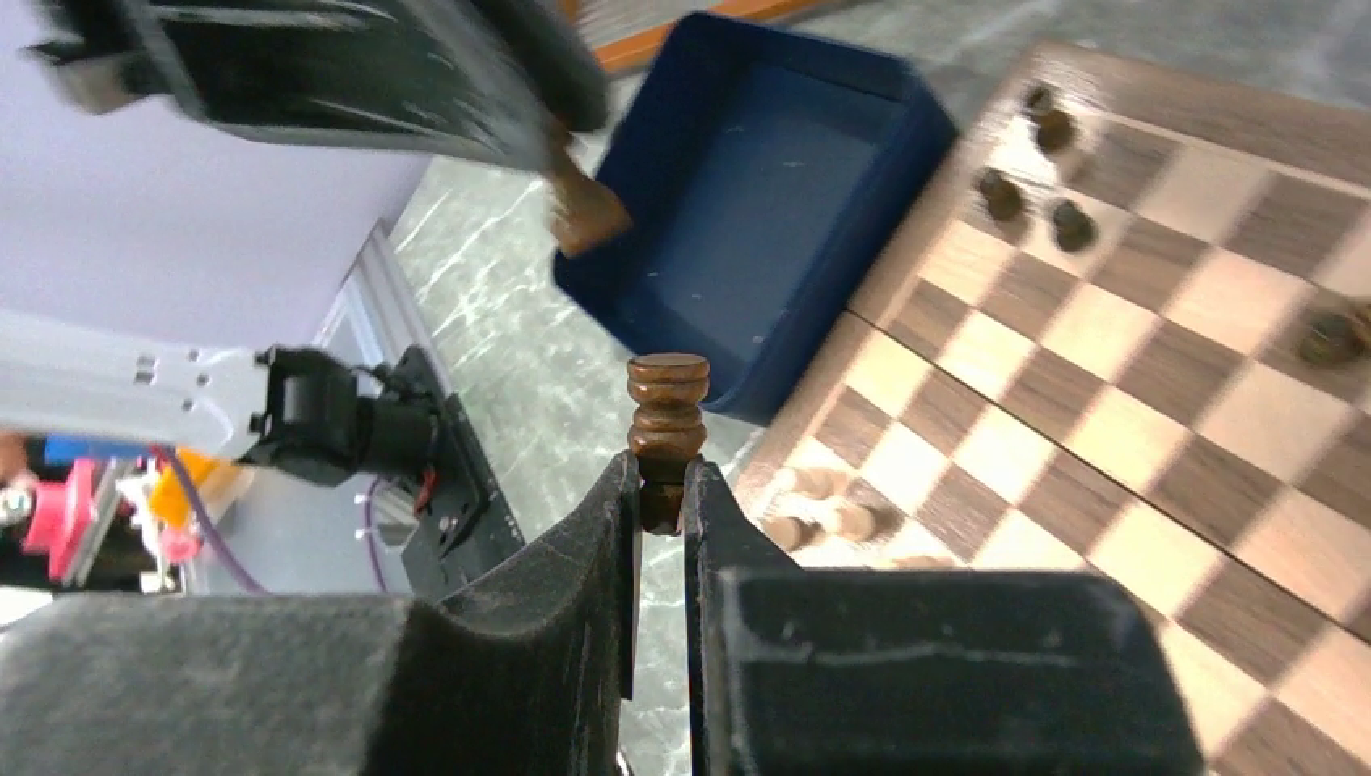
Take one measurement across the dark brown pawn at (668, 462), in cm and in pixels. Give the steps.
Physical size ~ 3.7 cm
Opposite edges: (668, 354), (668, 534)
Size in the image = 534 - 354 = 180 px
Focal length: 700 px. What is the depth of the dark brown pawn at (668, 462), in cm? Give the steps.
Distance = focal length * physical size / size in the image = 700 * 3.7 / 180 = 14.4 cm
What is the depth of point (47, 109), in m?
0.552
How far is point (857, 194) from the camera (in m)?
0.312
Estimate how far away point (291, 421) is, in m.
0.469
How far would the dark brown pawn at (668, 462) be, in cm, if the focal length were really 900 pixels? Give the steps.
Distance = focal length * physical size / size in the image = 900 * 3.7 / 180 = 18.5 cm
